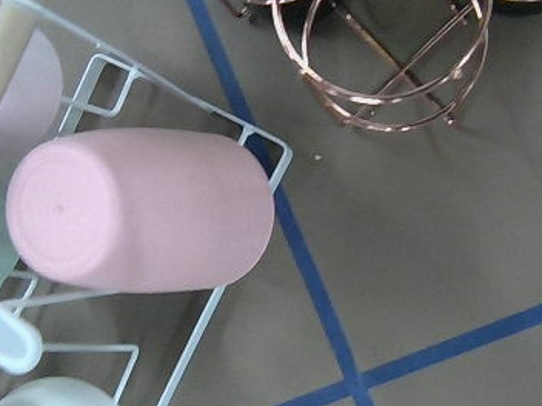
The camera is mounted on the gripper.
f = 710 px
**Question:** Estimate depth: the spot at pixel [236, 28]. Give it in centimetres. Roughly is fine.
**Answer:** 42 centimetres.

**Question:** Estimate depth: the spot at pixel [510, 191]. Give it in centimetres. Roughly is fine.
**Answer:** 38 centimetres.

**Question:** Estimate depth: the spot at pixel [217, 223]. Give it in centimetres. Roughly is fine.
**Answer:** 30 centimetres.

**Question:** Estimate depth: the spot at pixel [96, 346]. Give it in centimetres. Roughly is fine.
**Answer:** 40 centimetres.

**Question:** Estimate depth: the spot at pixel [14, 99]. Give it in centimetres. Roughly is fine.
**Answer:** 33 centimetres.

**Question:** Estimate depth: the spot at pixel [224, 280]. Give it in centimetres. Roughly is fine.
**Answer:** 33 centimetres.

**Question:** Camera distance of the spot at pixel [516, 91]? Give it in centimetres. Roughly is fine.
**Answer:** 38 centimetres.

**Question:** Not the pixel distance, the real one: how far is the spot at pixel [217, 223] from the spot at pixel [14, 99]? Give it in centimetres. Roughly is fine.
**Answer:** 11 centimetres.

